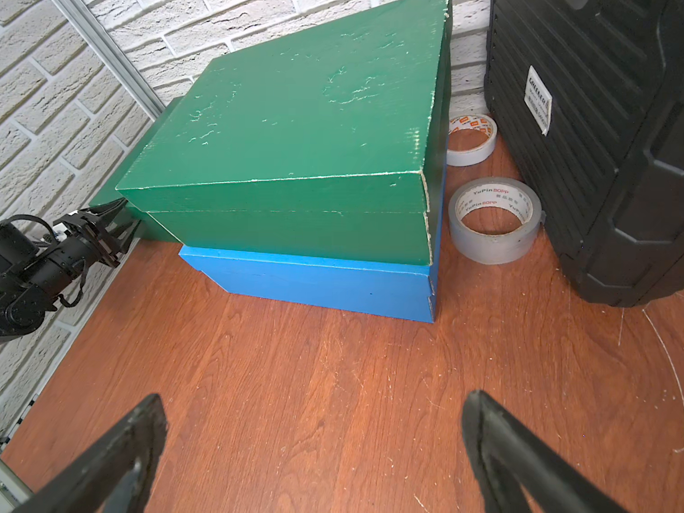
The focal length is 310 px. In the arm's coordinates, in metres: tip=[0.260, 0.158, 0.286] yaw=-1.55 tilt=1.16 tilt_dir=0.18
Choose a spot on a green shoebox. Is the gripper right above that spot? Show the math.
Green shoebox: at (294, 157)
Going straight down, the gripper lands at: (419, 472)
Error right in the picture ≈ -0.041 m
Error up in the picture ≈ 0.187 m
Picture right, in the arm's axes = (cos(yaw), sin(yaw)) = (cos(-1.55), sin(-1.55)) = (0.021, -1.000)
Picture up, in the arm's axes = (-sin(yaw), cos(yaw)) = (1.000, 0.021)
Move = error right · picture right + error up · picture up = -0.041 · (0.021, -1.000) + 0.187 · (1.000, 0.021) = (0.186, 0.045) m
Target = tip + move = (0.260, 0.158) + (0.186, 0.045) = (0.446, 0.203) m
Length of the move = √(0.186² + 0.045²) = 0.191 m
Lined up (within 0.02 m)? 0.191 ≥ 0.02, so no
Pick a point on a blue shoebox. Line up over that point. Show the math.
Blue shoebox: at (384, 289)
Going straight down, the gripper lands at: (419, 472)
Error right in the picture ≈ -0.001 m
Error up in the picture ≈ 0.148 m
Picture right, in the arm's axes = (cos(yaw), sin(yaw)) = (cos(-1.55), sin(-1.55)) = (0.021, -1.000)
Picture up, in the arm's axes = (-sin(yaw), cos(yaw)) = (1.000, 0.021)
Move = error right · picture right + error up · picture up = -0.001 · (0.021, -1.000) + 0.148 · (1.000, 0.021) = (0.148, 0.004) m
Target = tip + move = (0.260, 0.158) + (0.148, 0.004) = (0.408, 0.162) m
Length of the move = √(0.148² + 0.004²) = 0.148 m
Lined up before the move (within 0.02 m)? 0.148 ≥ 0.02, so no
